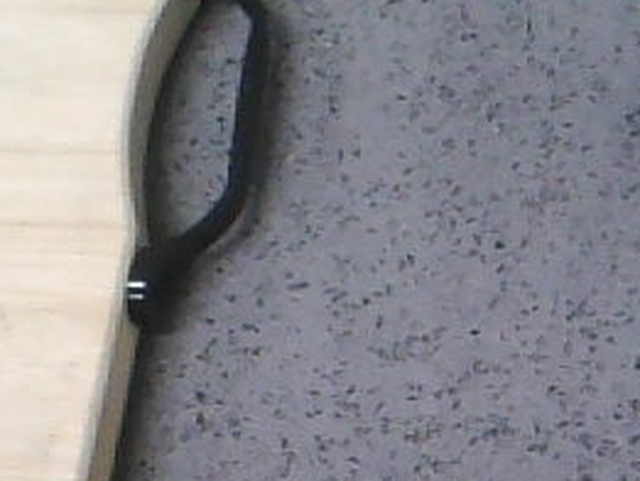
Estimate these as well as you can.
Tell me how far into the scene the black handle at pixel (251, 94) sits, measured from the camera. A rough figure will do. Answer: ~29 centimetres.
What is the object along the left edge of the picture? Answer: A pale wooden board
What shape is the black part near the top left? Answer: It is an angular loop with bent corners, like a handle.
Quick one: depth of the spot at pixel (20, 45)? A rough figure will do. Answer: ~30 centimetres.
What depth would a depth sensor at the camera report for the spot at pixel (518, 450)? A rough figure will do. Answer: ~25 centimetres.
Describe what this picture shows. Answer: A pale wooden board with a black handle on its side sits at the left, against a grey speckled surface.
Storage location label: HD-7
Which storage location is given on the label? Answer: HD-7
